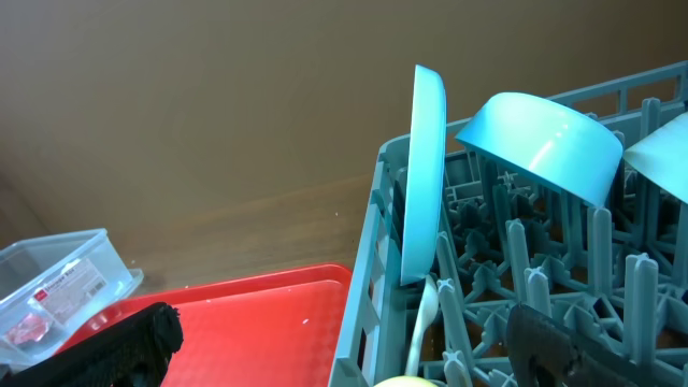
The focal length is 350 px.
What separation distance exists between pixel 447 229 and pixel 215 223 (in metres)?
0.50

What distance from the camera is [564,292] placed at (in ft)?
0.91

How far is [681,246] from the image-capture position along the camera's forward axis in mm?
253

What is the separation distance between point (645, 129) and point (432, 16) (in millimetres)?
303

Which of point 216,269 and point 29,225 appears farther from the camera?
point 29,225

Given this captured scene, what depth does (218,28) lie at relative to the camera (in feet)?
1.88

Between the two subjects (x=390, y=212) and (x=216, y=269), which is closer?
(x=390, y=212)

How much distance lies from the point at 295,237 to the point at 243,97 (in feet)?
0.90

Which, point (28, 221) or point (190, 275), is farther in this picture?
point (28, 221)

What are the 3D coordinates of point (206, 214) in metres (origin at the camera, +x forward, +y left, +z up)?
(0.746, 0.286, -0.048)

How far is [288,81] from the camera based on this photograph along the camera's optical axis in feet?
1.94

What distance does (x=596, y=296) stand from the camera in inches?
10.25

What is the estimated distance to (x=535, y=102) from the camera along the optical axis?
0.23 metres

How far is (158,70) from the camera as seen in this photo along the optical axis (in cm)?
62.6

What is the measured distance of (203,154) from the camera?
691mm

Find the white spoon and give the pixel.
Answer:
[423,316]

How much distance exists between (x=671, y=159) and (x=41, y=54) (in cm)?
92.1

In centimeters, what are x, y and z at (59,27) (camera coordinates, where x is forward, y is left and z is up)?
(62.2, 50.6, 29.7)
